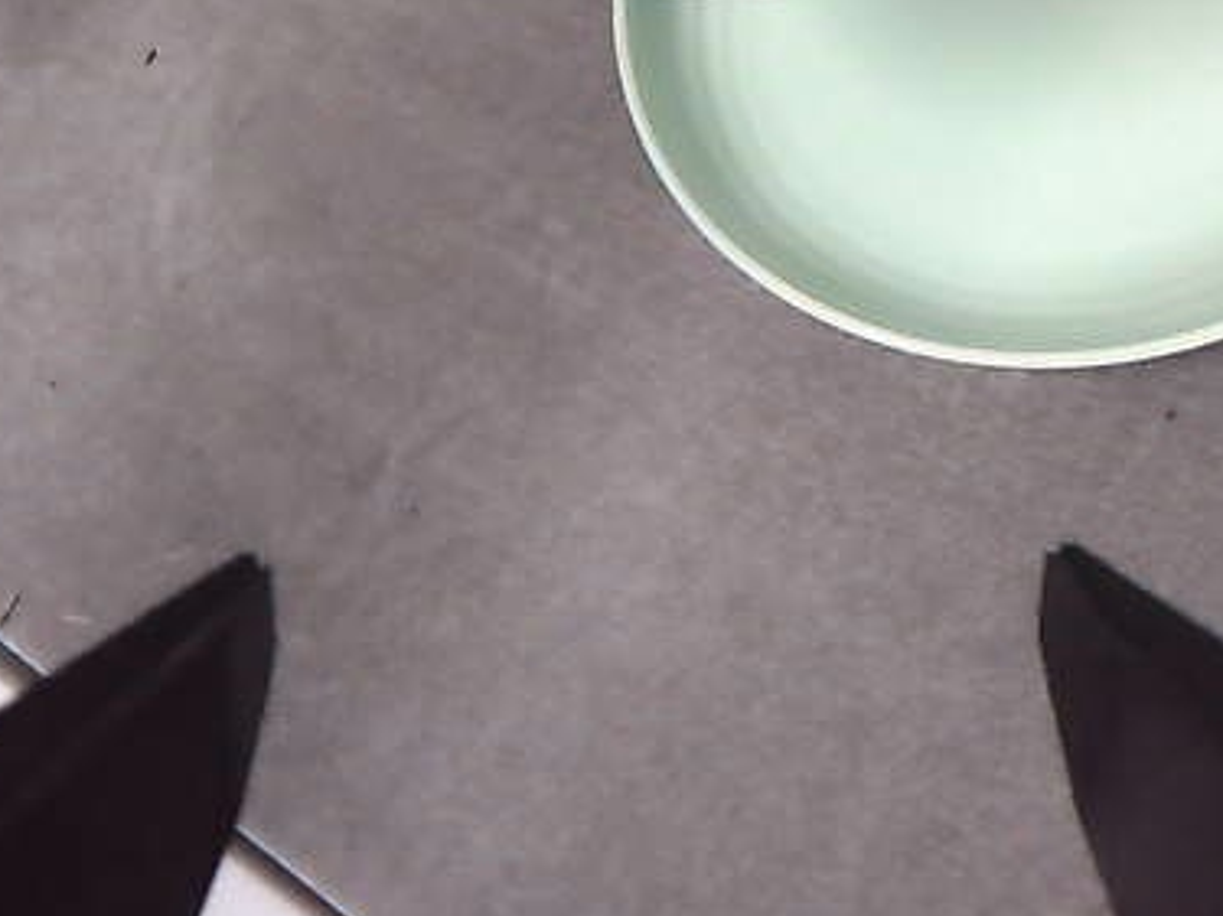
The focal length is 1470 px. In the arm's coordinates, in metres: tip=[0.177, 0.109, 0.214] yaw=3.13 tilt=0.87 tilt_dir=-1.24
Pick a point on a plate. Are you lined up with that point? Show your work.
Plate: pixel (1205, 47)
Where the gripper would land if lowered straight down: (1016, 794)
Gap right in the picture ≈ 0.056 m
Gap up in the picture ≈ 0.152 m
Picture right, in the arm's axes = (cos(yaw), sin(yaw)) = (cos(3.13), sin(3.13)) = (-1.000, 0.012)
Picture up, in the arm's axes = (-sin(yaw), cos(yaw)) = (-0.012, -1.000)
Move = gap right × picture right + gap up × picture up = 0.056 × (-1.000, 0.012) + 0.152 × (-0.012, -1.000) = (-0.058, -0.151) m
New position = tip + move = (0.177, 0.109) + (-0.058, -0.151) = (0.119, -0.042) m
Distance to move = √((-0.058)² + (-0.151)²) = 0.162 m
Lined up (within 0.02 m)? 0.162 ≥ 0.02, so no
